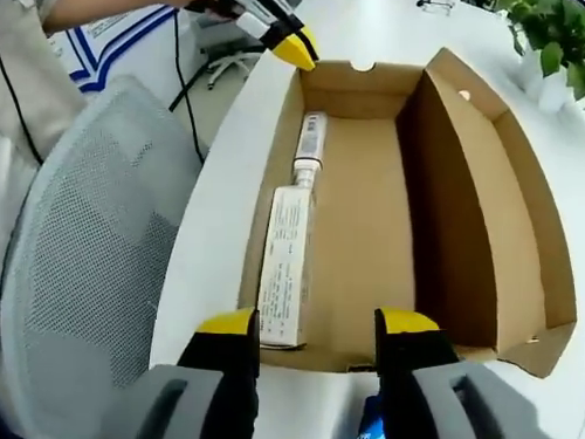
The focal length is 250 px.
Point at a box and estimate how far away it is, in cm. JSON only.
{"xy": [283, 289], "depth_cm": 15.1}
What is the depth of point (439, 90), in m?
0.215
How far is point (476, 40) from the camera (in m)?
0.534
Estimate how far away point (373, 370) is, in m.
0.109
